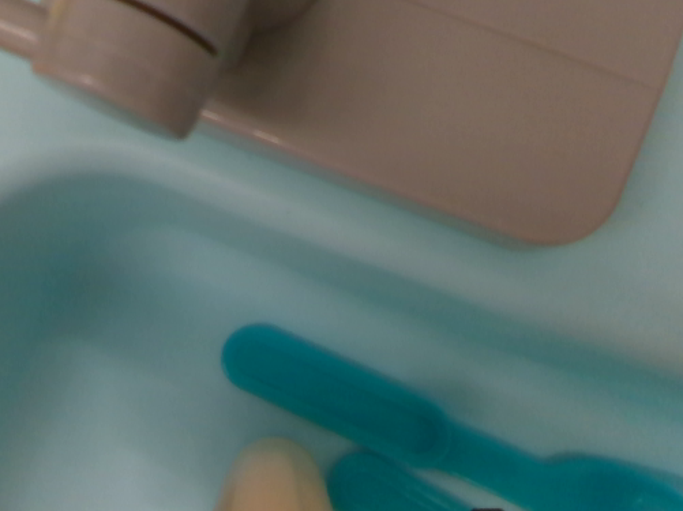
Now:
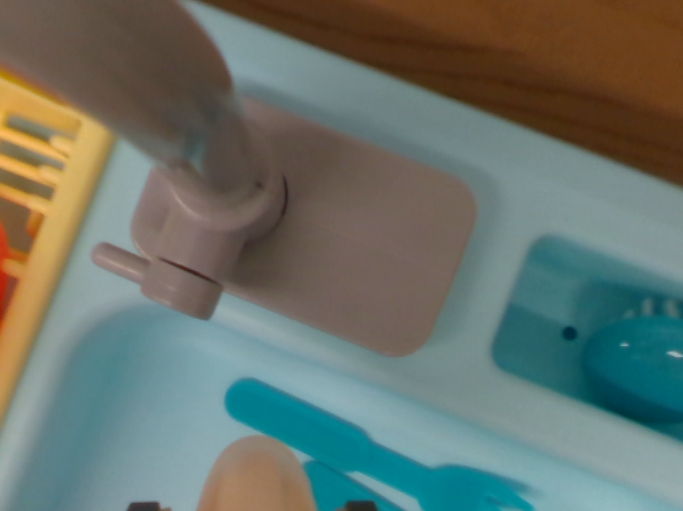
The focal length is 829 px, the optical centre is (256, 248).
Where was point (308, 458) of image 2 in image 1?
[353, 446]
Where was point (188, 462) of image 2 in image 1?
[167, 454]
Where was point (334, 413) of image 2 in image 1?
[392, 376]
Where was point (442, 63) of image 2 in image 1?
out of view
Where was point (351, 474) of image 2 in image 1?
[420, 471]
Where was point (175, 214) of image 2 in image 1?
out of view
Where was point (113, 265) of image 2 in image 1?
out of view
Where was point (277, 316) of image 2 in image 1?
[318, 184]
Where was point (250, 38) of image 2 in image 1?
out of view
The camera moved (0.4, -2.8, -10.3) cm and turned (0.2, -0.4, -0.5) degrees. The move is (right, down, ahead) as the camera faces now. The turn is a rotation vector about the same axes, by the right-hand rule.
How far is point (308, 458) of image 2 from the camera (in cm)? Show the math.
In image 1: (353, 446)
Lens distortion: small
With the camera's turn undone = (353, 446) rotated by (-0.2, 0.4, 0.5) degrees = (357, 450)
Parallax in x = 357 - 308 = 49 px
Pixels from centre = 357 - 256 = 101 px
Depth = (focal length * move right - pixels from centre * move ahead) / parallax = (829 * 0.4 - 101 * (-10.3)) / 49 = (331.6 - (-1040.3)) / 49 = 1371.9 / 49 = 28.0 cm
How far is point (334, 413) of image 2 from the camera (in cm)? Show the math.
In image 1: (392, 376)
Lens distortion: small
With the camera's turn undone = (392, 376) rotated by (-0.2, 0.4, 0.5) degrees = (397, 380)
Parallax in x = 397 - 334 = 63 px
Pixels from centre = 397 - 256 = 141 px
Depth = (focal length * move right - pixels from centre * move ahead) / parallax = (829 * 0.4 - 141 * (-10.3)) / 63 = (331.6 - (-1452.3)) / 63 = 1783.9 / 63 = 28.3 cm
